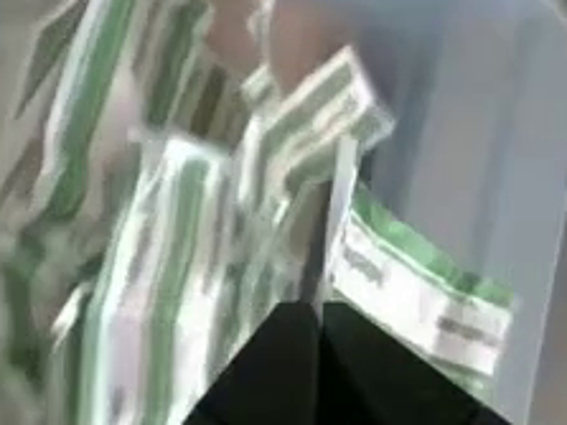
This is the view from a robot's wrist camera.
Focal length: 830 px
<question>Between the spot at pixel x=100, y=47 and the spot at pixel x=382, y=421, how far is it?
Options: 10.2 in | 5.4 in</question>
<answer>5.4 in</answer>
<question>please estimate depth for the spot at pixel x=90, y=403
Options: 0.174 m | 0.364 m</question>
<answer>0.174 m</answer>
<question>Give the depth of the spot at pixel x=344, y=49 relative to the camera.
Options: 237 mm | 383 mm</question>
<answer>237 mm</answer>
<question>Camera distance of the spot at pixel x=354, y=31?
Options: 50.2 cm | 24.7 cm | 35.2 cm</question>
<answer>24.7 cm</answer>
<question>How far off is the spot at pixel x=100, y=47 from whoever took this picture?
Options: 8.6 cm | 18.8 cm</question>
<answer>18.8 cm</answer>
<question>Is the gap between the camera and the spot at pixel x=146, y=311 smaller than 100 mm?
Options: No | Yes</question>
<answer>No</answer>
